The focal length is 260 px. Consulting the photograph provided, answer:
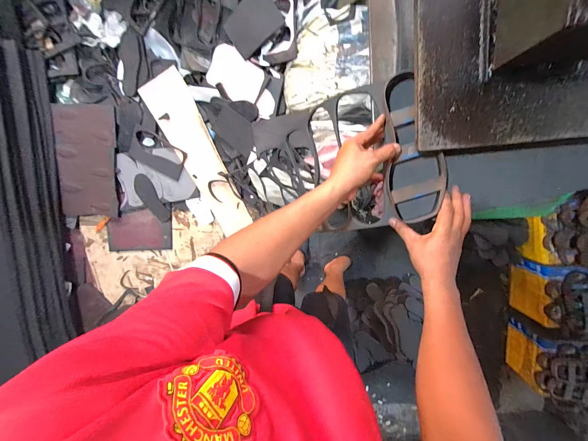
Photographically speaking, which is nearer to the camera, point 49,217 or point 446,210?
point 446,210

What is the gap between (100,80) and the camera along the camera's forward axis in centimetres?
112.5

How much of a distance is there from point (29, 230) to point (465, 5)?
5.518 ft

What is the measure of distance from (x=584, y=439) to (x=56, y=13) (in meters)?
2.830

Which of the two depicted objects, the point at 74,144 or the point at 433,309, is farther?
the point at 74,144

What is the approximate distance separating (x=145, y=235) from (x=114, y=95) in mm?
668

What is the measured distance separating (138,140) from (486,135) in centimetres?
132.9

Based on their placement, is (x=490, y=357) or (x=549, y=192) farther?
(x=490, y=357)

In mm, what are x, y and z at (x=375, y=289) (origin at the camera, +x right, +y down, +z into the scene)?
(402, 339, 1255)

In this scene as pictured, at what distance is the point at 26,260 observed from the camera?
1.161 m

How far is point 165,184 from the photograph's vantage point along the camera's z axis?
1.261 metres

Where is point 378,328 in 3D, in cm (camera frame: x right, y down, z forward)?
(40.0, 51.7, 121.9)

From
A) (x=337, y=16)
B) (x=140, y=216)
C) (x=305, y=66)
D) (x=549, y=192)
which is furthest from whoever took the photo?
(x=140, y=216)

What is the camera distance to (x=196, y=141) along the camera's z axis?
3.910 ft

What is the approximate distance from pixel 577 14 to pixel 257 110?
0.977 m

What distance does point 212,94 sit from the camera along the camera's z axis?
110.6cm

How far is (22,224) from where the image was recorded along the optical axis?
1135 millimetres

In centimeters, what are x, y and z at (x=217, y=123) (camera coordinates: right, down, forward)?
(-33.9, -43.4, 113.9)

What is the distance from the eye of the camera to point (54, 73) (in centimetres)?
109.5

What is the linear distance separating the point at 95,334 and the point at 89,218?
4.619 feet

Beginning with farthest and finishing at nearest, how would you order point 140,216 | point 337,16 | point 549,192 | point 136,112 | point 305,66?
point 140,216, point 136,112, point 305,66, point 337,16, point 549,192

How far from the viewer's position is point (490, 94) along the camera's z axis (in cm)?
38.2

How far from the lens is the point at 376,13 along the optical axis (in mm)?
455
